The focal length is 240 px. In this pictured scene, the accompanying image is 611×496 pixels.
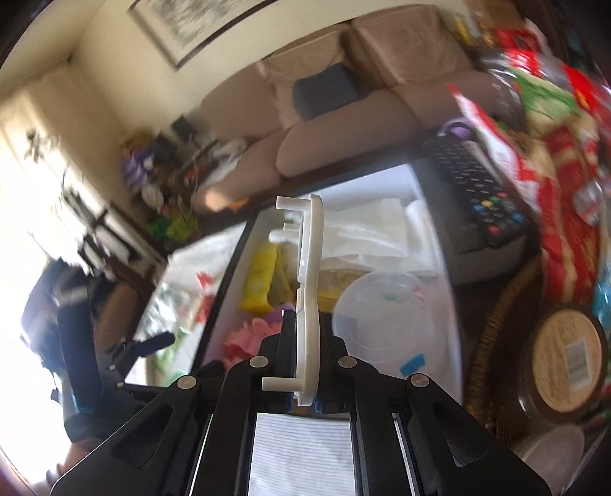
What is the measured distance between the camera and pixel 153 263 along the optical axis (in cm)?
140.1

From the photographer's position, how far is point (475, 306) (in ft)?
0.47

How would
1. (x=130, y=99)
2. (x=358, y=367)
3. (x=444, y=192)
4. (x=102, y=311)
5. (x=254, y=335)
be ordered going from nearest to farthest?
(x=358, y=367), (x=444, y=192), (x=254, y=335), (x=102, y=311), (x=130, y=99)

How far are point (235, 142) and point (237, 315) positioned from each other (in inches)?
52.22

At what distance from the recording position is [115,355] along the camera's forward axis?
0.568 feet

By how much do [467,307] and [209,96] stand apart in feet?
5.96

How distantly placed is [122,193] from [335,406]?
7.495ft

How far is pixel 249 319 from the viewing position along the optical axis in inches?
13.18

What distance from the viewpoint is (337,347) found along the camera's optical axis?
0.292 feet

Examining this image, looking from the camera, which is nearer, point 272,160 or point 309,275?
point 309,275

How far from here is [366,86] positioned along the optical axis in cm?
104.8

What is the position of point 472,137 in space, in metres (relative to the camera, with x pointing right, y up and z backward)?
(0.229, 0.154, -0.220)

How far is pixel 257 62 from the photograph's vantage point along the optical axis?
1067 mm

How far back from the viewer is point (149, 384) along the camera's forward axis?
395mm

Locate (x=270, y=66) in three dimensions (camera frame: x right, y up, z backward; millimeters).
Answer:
(-176, 1104, -1056)

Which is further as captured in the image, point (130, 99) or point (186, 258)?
point (130, 99)

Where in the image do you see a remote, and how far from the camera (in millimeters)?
(478, 191), 182 millimeters

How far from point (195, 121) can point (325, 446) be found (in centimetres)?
208.1
